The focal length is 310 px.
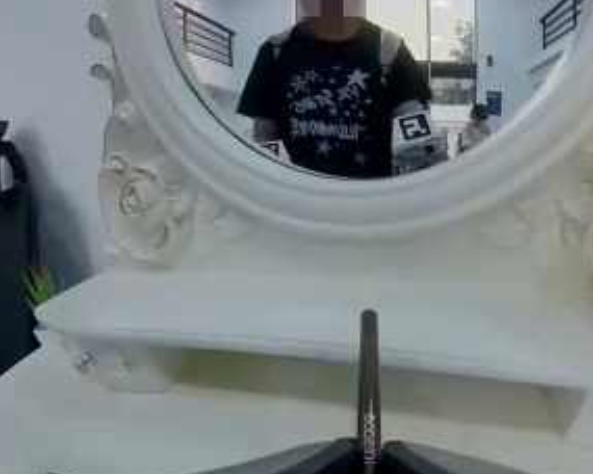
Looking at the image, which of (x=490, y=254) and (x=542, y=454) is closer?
(x=542, y=454)

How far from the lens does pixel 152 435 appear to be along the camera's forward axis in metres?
0.252

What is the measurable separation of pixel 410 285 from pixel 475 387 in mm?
119

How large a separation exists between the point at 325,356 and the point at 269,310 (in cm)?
7.8

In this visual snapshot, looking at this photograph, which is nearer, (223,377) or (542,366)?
(542,366)

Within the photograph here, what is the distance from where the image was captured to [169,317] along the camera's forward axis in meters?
0.280

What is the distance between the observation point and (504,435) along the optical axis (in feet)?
0.595

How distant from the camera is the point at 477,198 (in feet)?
0.749

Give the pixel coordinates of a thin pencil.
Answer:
(367, 391)

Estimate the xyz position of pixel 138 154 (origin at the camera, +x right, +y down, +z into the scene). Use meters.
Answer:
(-0.184, -0.097, 0.367)

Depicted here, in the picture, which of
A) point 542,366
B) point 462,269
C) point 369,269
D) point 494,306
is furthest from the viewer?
point 369,269

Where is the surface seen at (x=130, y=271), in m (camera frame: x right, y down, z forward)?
(-0.227, 0.041, 0.423)

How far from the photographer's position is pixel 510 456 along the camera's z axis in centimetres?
16.2

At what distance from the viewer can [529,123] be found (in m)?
0.203

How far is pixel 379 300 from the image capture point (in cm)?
25.8

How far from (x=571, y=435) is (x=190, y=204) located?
427 millimetres

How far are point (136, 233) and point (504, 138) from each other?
1.356 feet

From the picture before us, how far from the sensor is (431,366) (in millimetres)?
176
